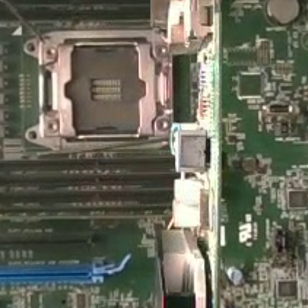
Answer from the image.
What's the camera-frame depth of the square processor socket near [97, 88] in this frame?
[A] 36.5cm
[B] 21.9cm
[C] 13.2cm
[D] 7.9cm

A

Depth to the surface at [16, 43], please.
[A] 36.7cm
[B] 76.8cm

A

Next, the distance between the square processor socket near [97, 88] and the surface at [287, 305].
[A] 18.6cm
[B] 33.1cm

A

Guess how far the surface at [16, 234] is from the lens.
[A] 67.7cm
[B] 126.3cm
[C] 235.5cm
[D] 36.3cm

D

